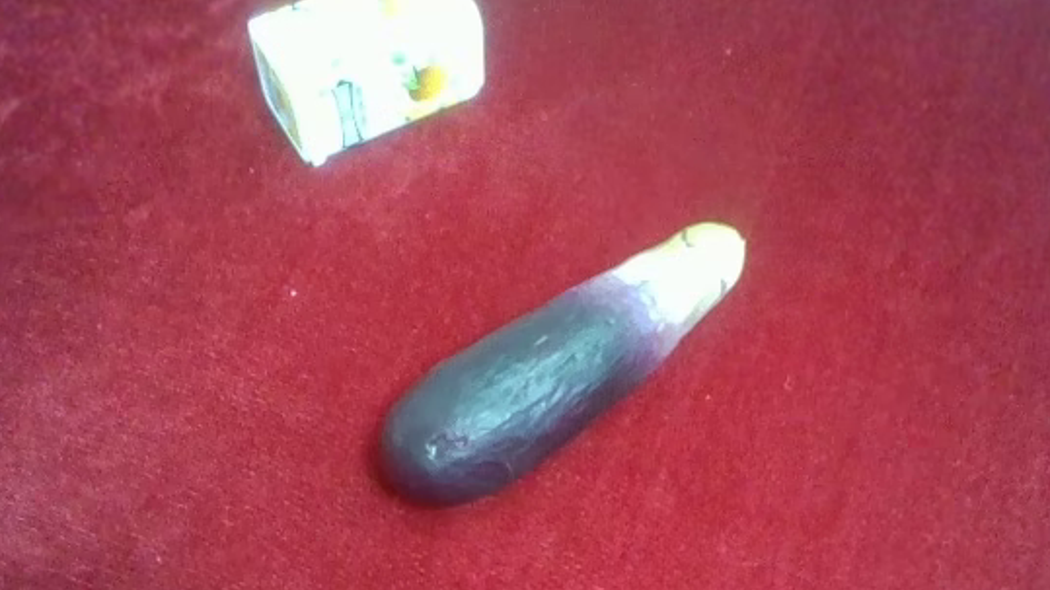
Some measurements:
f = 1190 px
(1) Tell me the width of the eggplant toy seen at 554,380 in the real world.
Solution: I'd estimate 3.9 centimetres.
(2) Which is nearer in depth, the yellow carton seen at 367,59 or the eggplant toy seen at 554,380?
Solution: The closer one is the eggplant toy.
